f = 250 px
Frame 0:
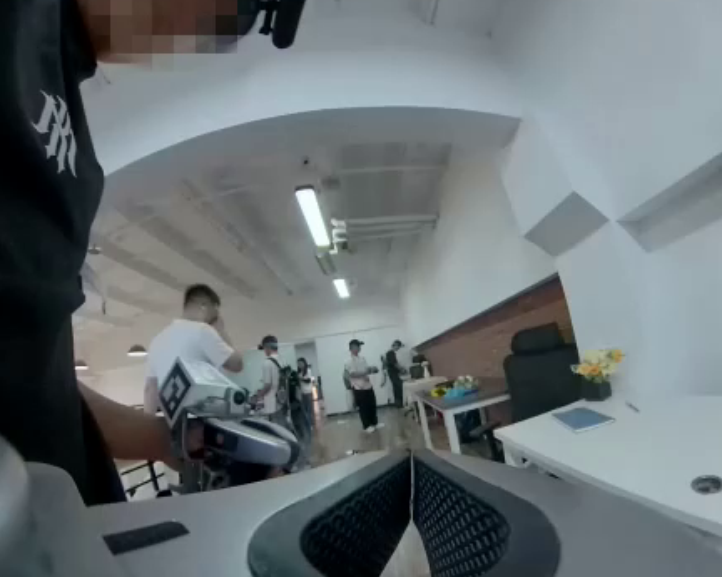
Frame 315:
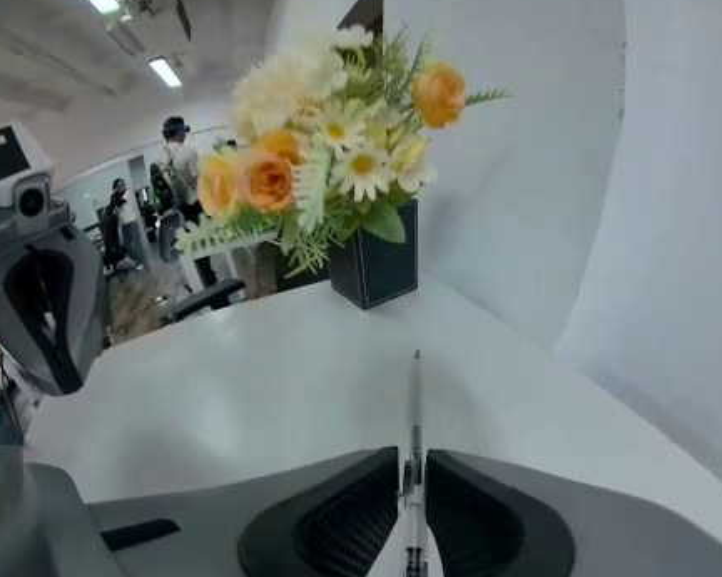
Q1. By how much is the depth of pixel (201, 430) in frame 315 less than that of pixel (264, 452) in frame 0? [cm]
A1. 4 cm.

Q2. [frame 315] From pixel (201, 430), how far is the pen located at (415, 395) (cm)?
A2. 18 cm.

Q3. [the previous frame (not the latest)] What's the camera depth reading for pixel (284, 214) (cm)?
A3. 347 cm.

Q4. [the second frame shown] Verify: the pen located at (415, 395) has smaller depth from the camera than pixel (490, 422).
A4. Nope.

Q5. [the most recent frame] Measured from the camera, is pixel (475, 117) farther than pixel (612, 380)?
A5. Yep.

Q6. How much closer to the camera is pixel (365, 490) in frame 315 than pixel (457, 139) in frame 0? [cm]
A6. 108 cm.

